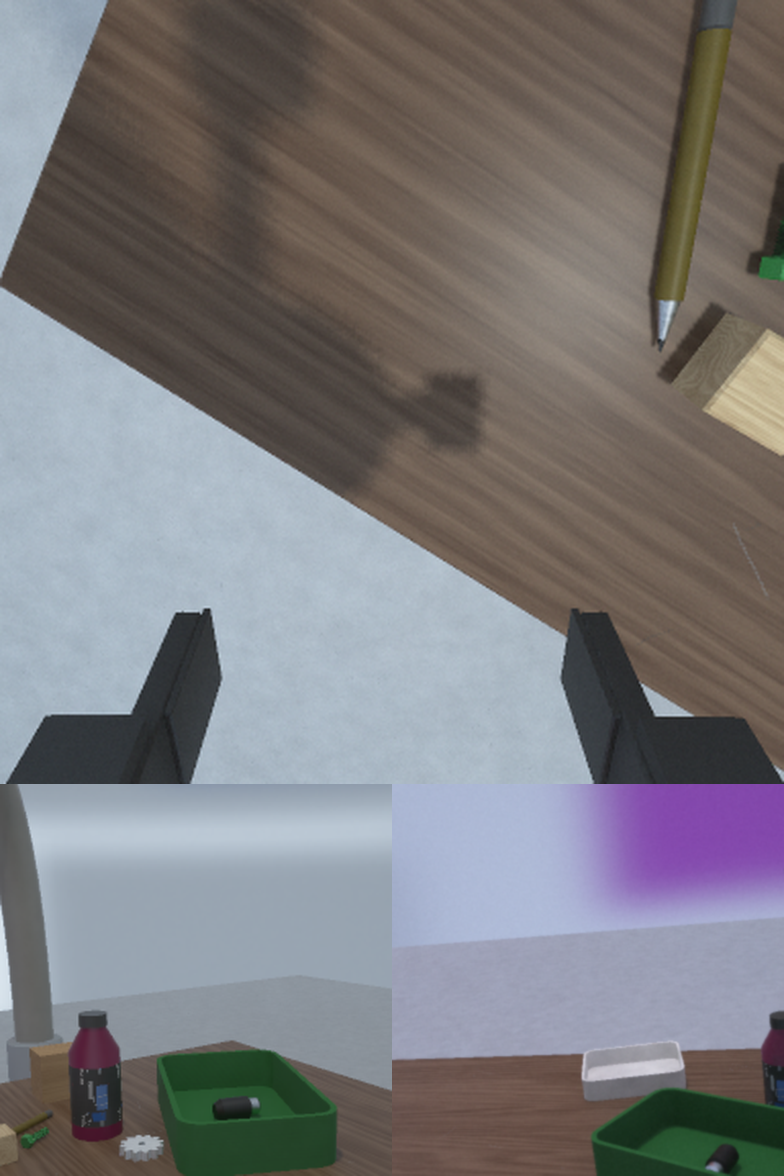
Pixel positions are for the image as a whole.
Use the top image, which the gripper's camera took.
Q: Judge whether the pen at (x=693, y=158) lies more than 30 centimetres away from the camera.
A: no
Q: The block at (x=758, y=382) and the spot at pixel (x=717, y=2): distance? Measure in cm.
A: 11.0 centimetres
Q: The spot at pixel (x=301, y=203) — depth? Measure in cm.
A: 20.6 centimetres
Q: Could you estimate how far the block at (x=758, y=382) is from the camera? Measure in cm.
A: 18.1 centimetres
